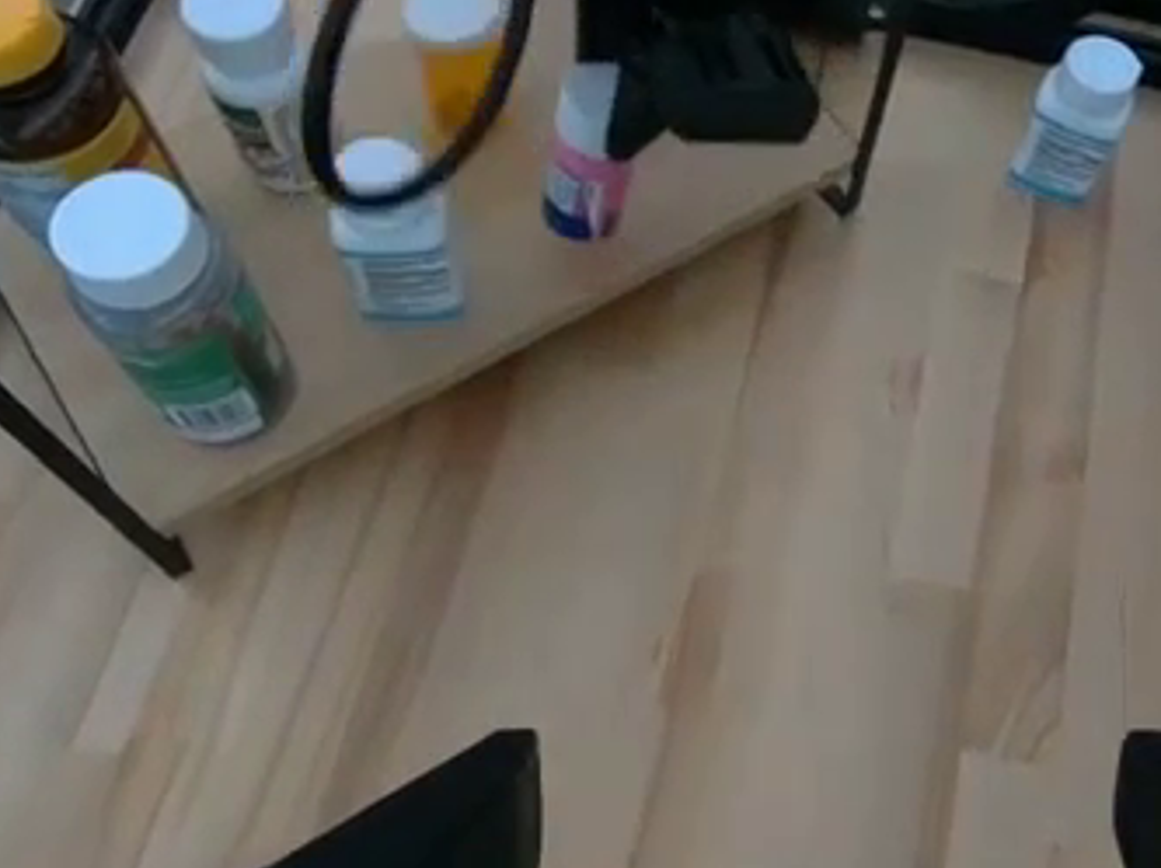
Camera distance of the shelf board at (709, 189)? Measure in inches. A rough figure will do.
23
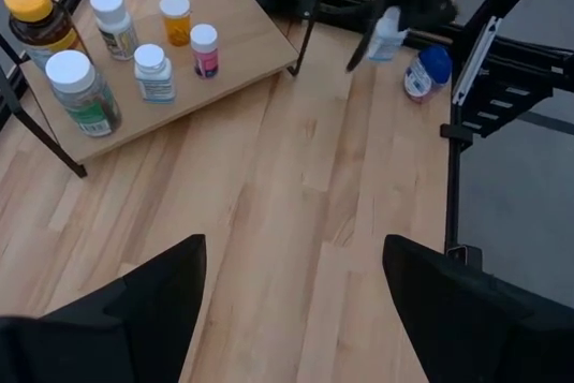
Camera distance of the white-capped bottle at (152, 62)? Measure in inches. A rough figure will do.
18
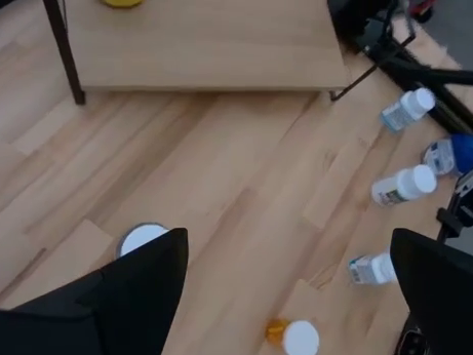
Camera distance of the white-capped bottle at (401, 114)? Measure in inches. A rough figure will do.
23
